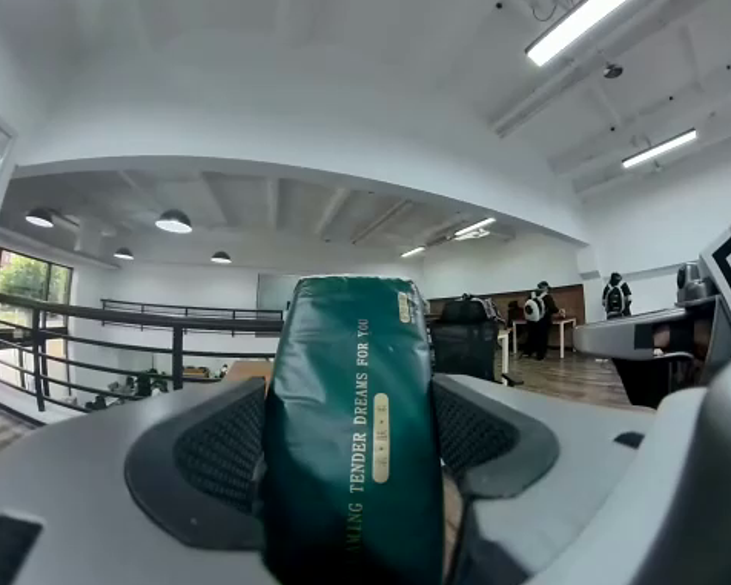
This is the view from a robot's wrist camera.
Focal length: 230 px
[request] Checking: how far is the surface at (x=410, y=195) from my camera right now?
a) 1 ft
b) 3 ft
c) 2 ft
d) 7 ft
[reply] d)
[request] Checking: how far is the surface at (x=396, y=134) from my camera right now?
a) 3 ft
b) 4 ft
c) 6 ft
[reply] c)
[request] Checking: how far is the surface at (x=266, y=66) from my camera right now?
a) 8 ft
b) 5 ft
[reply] b)
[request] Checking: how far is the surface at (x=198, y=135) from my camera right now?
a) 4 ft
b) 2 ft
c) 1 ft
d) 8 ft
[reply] a)
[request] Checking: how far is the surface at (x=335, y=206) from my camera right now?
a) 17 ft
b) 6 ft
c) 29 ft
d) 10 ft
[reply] a)
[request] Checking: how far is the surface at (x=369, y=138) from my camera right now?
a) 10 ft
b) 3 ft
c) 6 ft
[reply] c)
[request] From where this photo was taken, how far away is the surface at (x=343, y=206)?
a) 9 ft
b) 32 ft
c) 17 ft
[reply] c)
